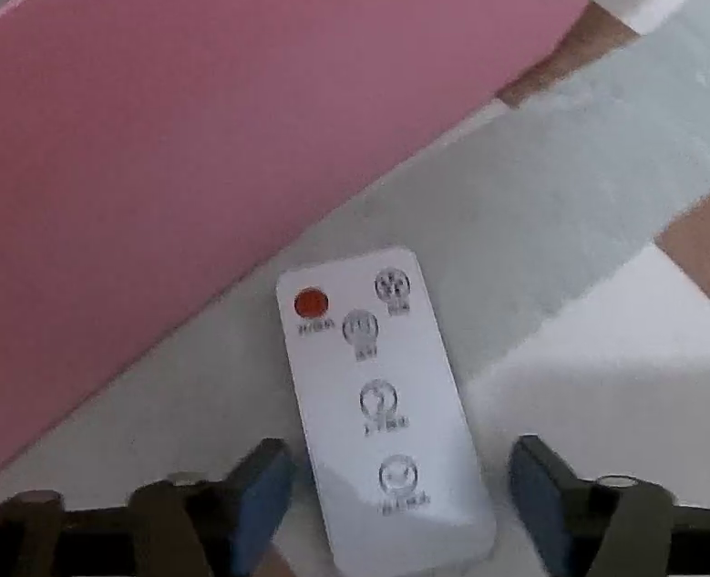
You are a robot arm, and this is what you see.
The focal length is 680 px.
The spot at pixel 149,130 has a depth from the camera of 131 millimetres.
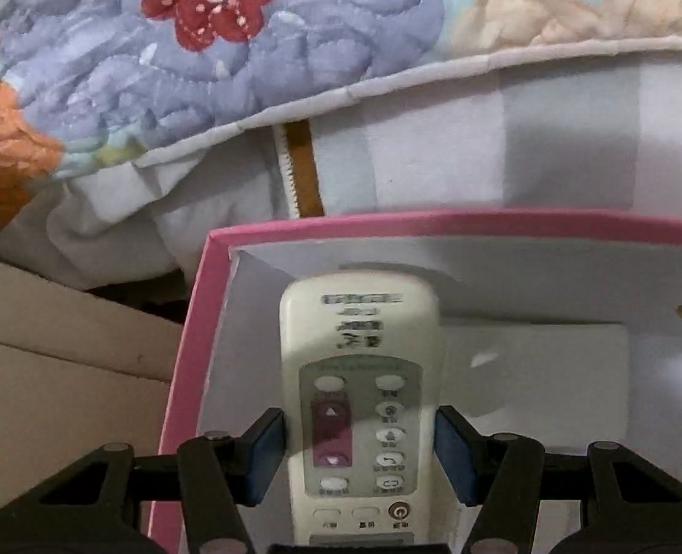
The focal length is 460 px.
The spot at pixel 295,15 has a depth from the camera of 135 millimetres.
